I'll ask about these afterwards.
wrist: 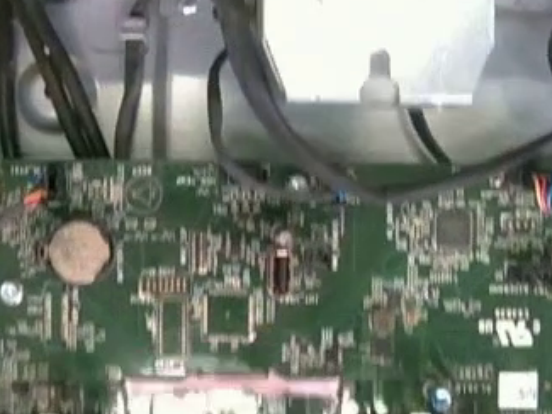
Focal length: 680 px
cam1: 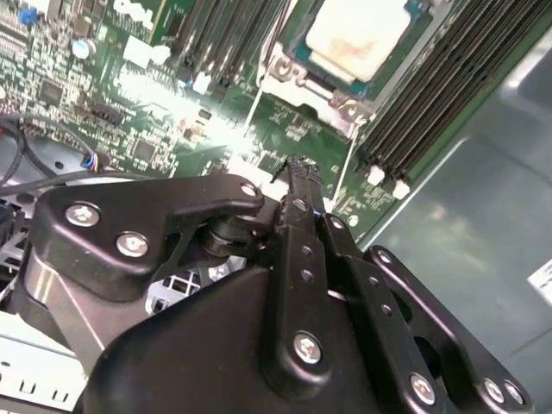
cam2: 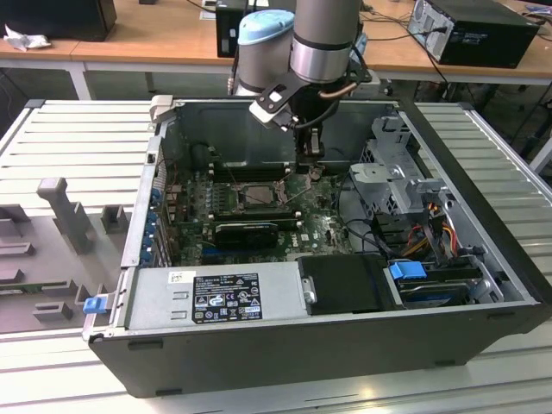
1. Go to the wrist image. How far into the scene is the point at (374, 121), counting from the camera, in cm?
23.9 cm
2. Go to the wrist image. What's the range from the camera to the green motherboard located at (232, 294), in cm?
22.3 cm
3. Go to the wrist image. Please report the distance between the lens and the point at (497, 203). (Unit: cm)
23.0 cm
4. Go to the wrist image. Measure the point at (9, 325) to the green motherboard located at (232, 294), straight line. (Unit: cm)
7.5 cm
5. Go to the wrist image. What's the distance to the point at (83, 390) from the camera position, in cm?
22.0 cm
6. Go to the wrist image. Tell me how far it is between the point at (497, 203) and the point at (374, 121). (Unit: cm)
4.9 cm
